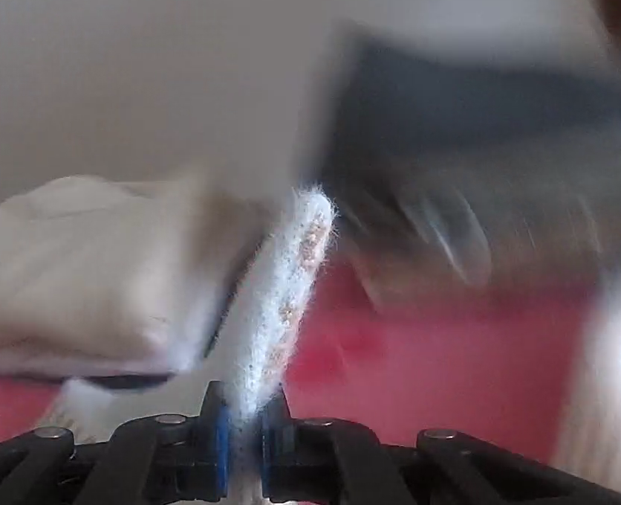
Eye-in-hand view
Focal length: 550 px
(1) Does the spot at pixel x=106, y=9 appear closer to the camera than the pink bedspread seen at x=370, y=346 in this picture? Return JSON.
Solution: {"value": false}
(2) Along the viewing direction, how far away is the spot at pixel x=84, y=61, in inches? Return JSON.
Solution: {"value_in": 48.5}
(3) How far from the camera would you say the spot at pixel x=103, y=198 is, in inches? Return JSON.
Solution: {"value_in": 18.2}
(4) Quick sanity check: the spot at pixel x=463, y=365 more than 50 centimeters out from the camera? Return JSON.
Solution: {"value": false}
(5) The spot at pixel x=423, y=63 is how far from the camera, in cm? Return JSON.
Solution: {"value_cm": 37.9}
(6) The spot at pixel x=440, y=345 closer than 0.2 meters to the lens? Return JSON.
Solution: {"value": false}
